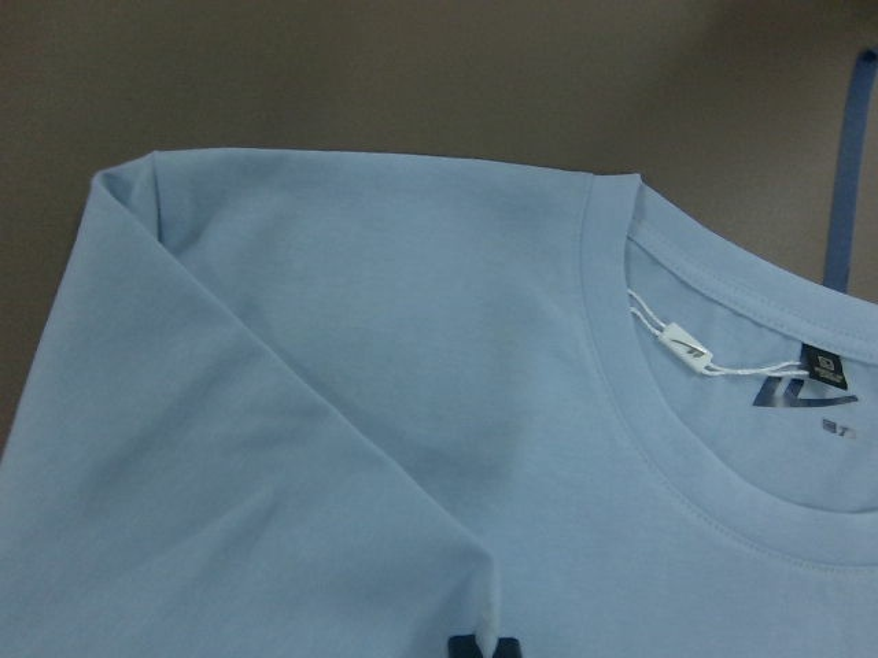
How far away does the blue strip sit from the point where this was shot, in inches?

about 9.5 inches

